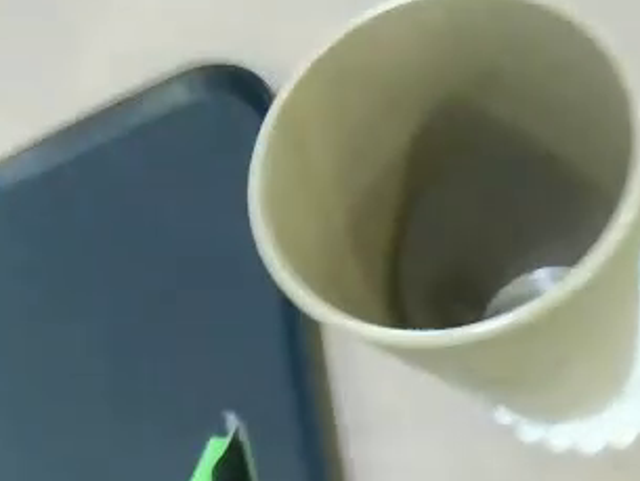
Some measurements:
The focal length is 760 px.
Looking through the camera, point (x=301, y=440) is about 31 cm away.
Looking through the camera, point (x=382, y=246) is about 22 cm away.
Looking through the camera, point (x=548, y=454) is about 26 cm away.
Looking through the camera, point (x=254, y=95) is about 39 cm away.
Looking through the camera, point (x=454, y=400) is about 29 cm away.
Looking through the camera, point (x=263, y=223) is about 16 cm away.
